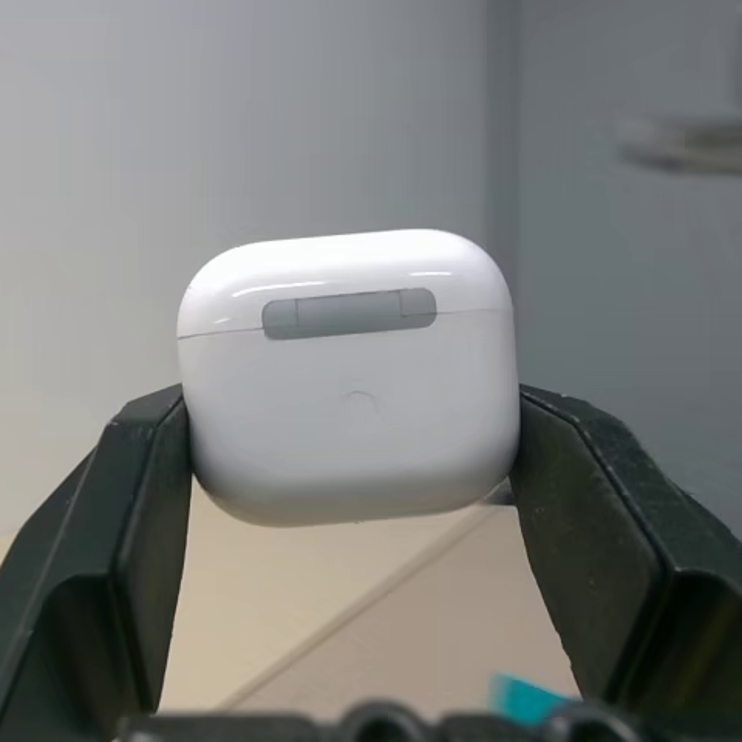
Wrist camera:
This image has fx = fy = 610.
<question>Determine whether the white case @ (348, 359) is narrower than 6 centimetres. Return a boolean.</question>
<answer>true</answer>
